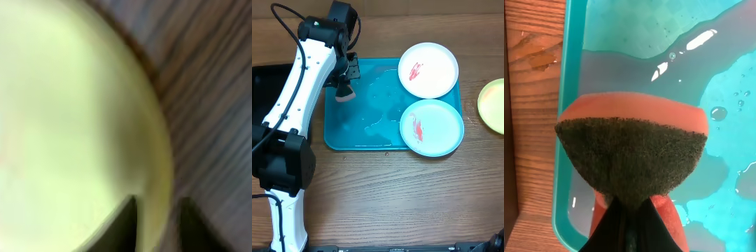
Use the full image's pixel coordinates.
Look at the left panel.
Q1. What's the distance from the claw tips to the plate at pixel x=41, y=105? Report lengths in cm.
A1. about 7.3 centimeters

